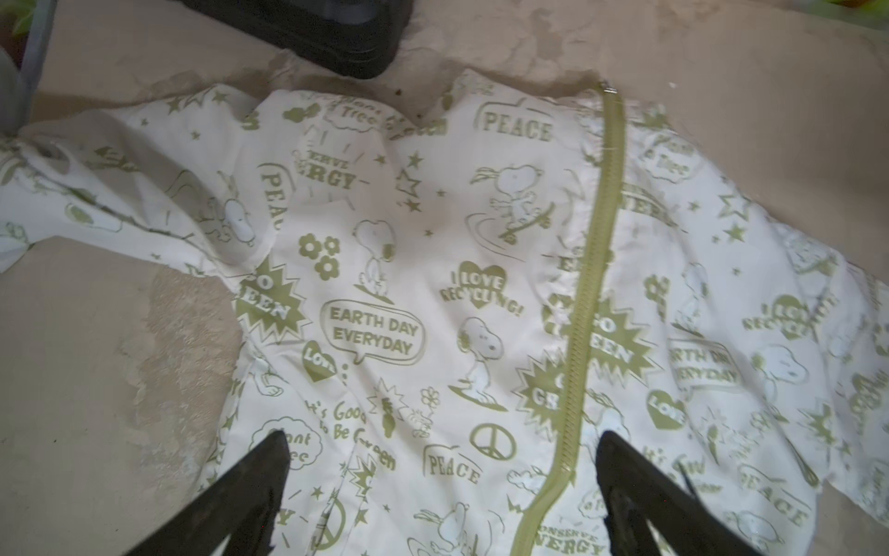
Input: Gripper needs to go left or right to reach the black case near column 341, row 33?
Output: Left
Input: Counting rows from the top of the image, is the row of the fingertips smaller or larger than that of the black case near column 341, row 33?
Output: Larger
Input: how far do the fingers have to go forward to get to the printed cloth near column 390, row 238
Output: 14.1 centimeters
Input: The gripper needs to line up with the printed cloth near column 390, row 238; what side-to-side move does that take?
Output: Left by 3.6 centimeters
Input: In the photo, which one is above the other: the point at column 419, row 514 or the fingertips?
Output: The fingertips
